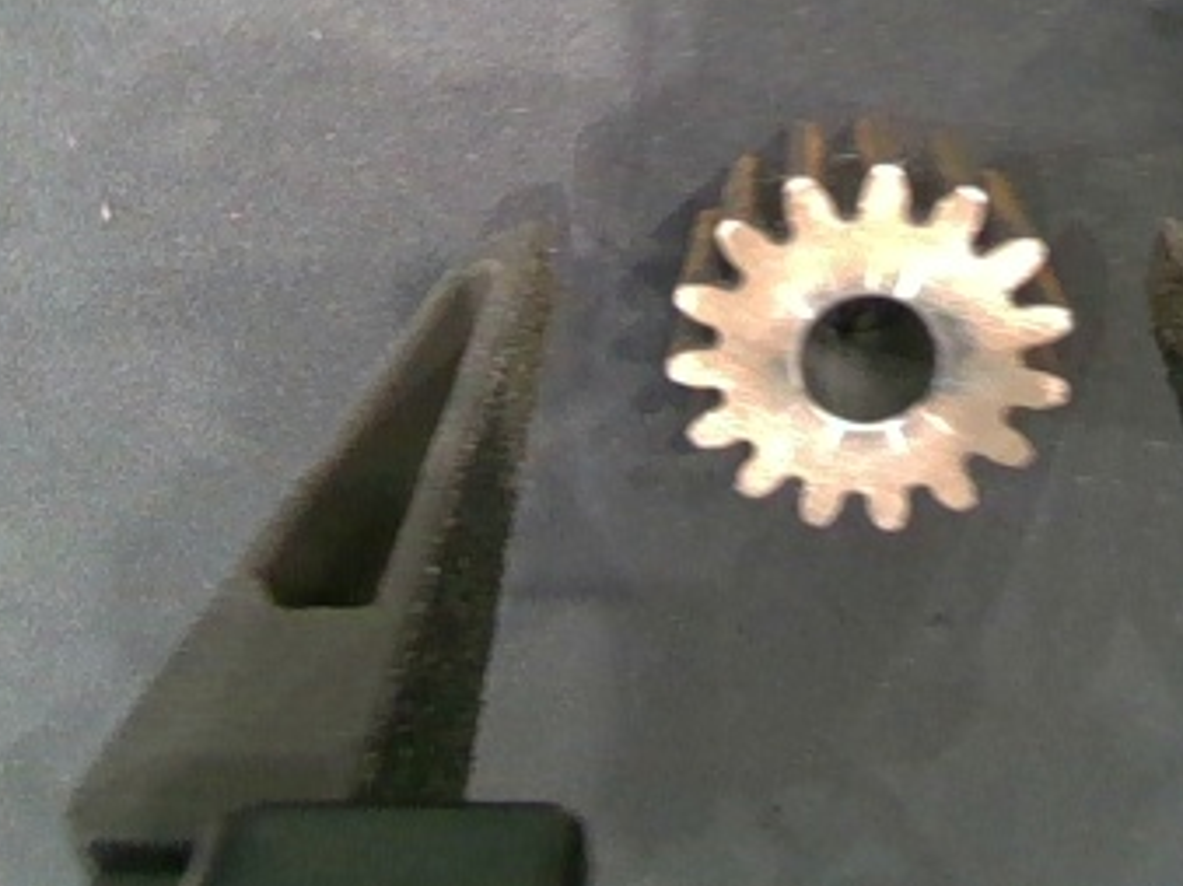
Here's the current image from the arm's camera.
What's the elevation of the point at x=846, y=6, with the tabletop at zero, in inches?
0.0 inches

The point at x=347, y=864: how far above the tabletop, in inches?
3.5 inches

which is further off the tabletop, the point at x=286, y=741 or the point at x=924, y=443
the point at x=286, y=741

